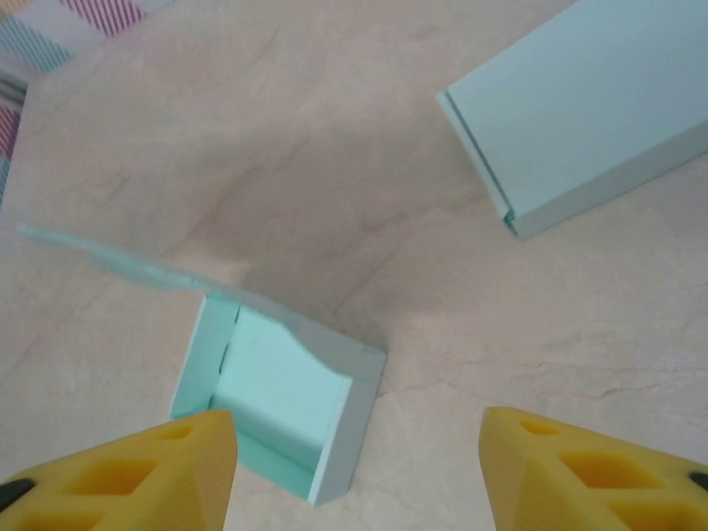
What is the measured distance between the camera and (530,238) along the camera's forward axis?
27.5cm

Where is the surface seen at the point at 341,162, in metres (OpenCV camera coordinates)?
(-0.006, -0.087, 0.362)

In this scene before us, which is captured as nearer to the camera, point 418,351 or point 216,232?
point 418,351

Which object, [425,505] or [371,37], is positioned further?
[371,37]

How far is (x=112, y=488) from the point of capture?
7.2 centimetres

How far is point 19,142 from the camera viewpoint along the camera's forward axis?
693 mm

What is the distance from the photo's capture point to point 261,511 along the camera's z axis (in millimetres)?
329

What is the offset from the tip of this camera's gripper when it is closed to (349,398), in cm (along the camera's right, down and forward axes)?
(-0.1, 4.8, 18.2)

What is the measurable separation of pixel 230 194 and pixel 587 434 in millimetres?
392

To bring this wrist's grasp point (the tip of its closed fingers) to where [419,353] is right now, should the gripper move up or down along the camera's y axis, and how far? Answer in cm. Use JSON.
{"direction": "down", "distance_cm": 2.4}

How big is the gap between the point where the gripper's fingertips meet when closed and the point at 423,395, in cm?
20.7

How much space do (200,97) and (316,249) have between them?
25.3 cm

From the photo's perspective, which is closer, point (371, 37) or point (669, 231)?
point (669, 231)

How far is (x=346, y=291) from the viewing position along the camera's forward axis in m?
0.33

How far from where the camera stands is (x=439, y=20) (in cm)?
34.4

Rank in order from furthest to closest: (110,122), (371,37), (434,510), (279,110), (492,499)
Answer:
1. (110,122)
2. (279,110)
3. (371,37)
4. (434,510)
5. (492,499)

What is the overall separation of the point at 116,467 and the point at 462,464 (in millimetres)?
240

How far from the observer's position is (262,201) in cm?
39.7

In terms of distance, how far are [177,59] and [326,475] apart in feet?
1.61

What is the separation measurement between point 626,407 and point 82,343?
1.709ft

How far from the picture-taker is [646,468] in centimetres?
6.4

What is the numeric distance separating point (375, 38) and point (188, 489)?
386 millimetres

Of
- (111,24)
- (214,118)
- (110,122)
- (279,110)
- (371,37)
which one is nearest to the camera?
(371,37)

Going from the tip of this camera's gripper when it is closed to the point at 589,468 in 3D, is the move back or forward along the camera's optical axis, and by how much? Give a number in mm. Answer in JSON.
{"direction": "back", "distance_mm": 22}

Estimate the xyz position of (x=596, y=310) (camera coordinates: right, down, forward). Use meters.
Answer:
(0.143, 0.025, 0.248)

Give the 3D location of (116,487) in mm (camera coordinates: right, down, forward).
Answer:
(-39, 37, 72)

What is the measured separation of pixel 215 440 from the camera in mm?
82
